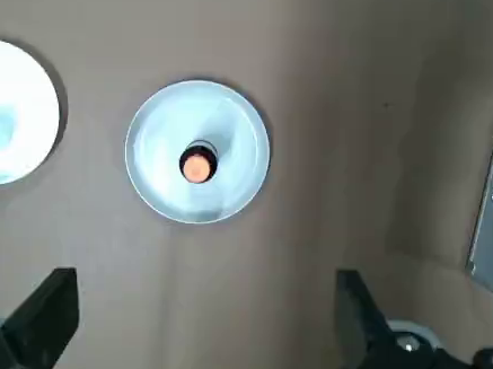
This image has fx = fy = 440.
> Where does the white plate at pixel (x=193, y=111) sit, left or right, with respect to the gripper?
Left.
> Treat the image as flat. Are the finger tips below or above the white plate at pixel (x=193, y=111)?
Below.
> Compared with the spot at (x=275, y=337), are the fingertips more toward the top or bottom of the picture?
Top.
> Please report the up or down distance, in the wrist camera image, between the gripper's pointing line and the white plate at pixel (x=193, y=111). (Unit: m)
0.03 meters up.
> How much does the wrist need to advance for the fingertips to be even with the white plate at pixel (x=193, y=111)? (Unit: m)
0.42 meters.
